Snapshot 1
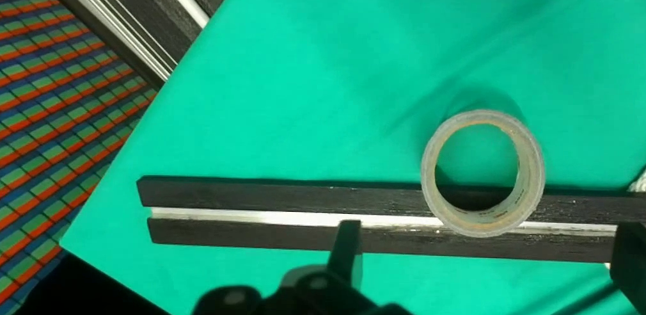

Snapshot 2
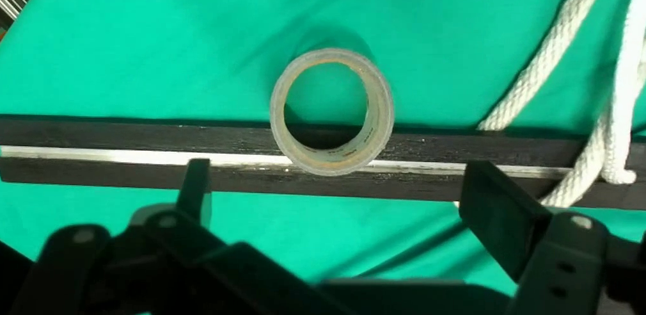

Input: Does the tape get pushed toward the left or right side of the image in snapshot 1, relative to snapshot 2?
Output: right
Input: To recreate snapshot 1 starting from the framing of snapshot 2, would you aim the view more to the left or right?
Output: left
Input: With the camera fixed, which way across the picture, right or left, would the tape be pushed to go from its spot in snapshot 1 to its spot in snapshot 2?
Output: left
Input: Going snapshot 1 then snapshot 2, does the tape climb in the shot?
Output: yes
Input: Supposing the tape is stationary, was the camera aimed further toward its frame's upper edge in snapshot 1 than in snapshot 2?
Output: yes
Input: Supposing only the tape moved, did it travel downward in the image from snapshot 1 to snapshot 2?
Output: no
